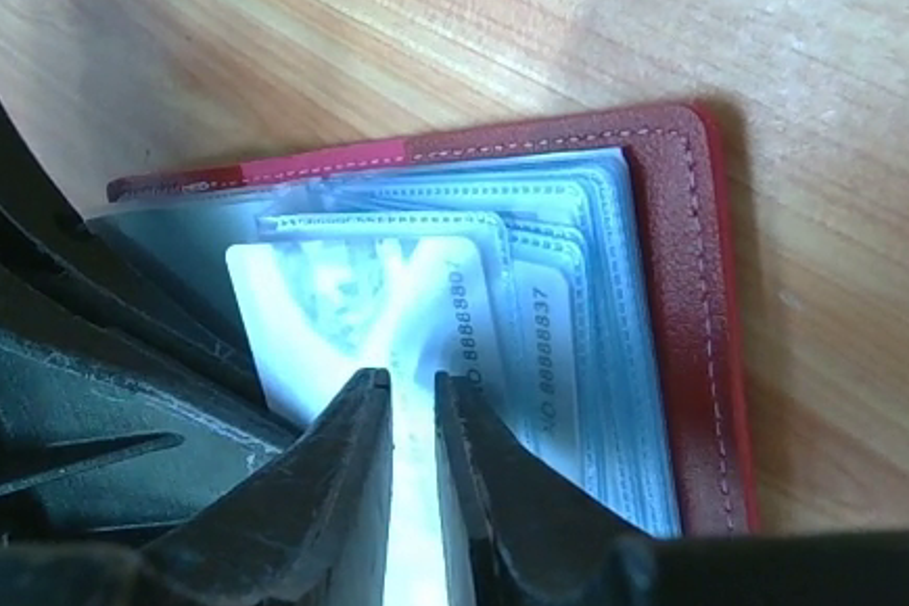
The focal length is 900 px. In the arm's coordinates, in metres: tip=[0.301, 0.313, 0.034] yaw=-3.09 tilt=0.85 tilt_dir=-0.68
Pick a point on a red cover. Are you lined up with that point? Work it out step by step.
Red cover: pixel (665, 134)
Going straight down, the gripper lands at: (423, 376)
Gap right in the picture: about 0.037 m
Gap up in the picture: about 0.044 m
Picture right, in the arm's axes = (cos(yaw), sin(yaw)) = (cos(-3.09), sin(-3.09)) = (-0.999, -0.052)
Picture up, in the arm's axes = (-sin(yaw), cos(yaw)) = (0.052, -0.999)
Move = gap right * picture right + gap up * picture up = 0.037 * (-0.999, -0.052) + 0.044 * (0.052, -0.999) = (-0.035, -0.046) m
Target = tip + move = (0.301, 0.313) + (-0.035, -0.046) = (0.266, 0.267) m
Length of the move = sqrt((-0.035)^2 + (-0.046)^2) = 0.058 m
Lined up (within 0.02 m)? 0.058 >= 0.02, so no
